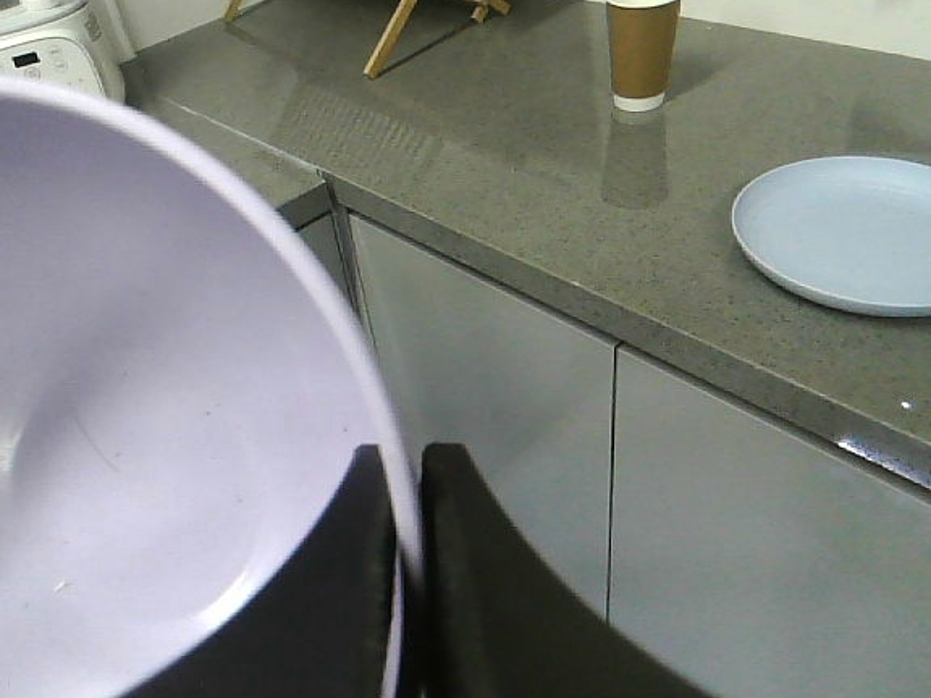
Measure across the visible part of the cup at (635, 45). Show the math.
True size ≈ 6.9 cm
Opposite edges: (610, 45), (673, 45)
Size in the image = 673 − 610 = 63 px
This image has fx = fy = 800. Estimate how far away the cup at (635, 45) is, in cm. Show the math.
Depth = focal length × true size / size in the image = 800 × 6.9 / 63 = 87.6 cm
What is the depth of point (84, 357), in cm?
15.9
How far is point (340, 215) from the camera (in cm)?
99.1
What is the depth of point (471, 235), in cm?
81.5
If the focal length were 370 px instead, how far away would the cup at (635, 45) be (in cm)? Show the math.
Depth = focal length × true size / size in the image = 370 × 6.9 / 63 = 40.5 cm
